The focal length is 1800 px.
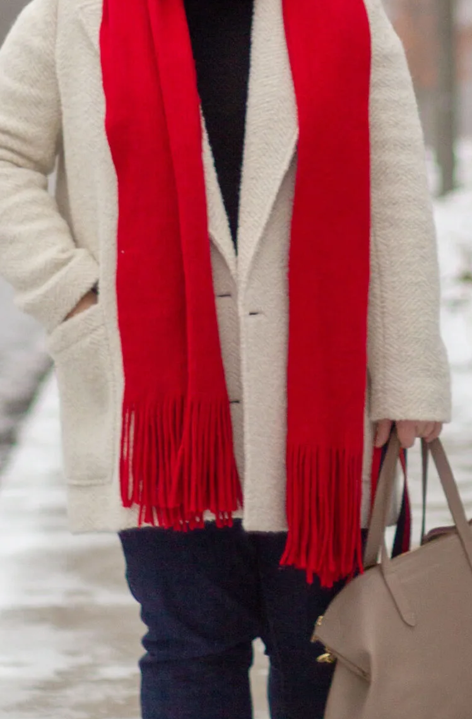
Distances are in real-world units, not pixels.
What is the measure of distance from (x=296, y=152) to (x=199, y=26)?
26 cm

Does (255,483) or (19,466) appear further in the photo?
(19,466)

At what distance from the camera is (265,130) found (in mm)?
2602

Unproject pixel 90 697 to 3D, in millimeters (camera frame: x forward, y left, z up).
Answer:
(4076, 330, -767)

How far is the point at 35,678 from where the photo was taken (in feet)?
13.8

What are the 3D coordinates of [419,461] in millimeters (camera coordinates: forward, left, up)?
(6819, -695, -385)

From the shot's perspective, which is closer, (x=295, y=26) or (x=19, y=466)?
(x=295, y=26)

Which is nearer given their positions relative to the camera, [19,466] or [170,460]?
[170,460]

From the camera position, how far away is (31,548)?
5.58 metres

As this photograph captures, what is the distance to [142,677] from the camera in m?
2.75

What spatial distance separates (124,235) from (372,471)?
0.53m

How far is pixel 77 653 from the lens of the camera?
14.5ft

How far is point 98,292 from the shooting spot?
2678 millimetres

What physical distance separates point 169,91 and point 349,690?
894 mm

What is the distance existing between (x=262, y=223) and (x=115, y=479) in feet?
1.45

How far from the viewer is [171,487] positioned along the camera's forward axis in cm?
257

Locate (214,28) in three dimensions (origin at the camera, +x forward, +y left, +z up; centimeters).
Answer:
(268, 3, 49)

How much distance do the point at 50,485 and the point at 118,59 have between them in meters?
4.11

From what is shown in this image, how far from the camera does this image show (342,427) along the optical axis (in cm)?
262

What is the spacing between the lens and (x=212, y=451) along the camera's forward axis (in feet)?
8.51

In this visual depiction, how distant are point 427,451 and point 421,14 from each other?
141ft
